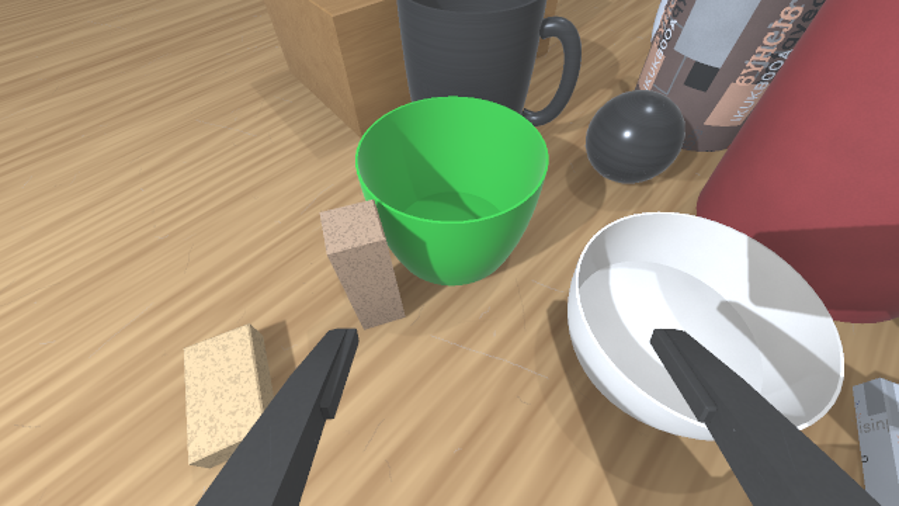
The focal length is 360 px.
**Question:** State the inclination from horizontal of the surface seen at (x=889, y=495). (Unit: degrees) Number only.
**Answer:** 90

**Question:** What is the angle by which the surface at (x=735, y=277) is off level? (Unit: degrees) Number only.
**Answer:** 78

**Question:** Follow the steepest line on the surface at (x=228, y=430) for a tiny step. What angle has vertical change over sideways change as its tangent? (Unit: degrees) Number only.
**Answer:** 0

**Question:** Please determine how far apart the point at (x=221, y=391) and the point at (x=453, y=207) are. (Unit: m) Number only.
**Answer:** 0.156

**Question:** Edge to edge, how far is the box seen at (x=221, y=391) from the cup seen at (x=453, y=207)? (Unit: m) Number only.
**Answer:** 0.076

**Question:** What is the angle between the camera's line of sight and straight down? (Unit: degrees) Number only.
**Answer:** 36

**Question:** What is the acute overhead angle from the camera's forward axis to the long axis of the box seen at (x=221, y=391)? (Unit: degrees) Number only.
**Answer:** 24

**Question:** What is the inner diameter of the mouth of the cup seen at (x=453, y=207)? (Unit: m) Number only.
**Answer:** 0.088

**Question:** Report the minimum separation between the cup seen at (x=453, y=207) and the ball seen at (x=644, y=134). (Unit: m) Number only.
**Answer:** 0.057

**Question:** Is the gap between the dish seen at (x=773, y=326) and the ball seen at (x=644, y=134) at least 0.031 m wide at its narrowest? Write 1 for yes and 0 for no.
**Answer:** 1

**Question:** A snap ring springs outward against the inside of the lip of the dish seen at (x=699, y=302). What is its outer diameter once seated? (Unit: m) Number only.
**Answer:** 0.098

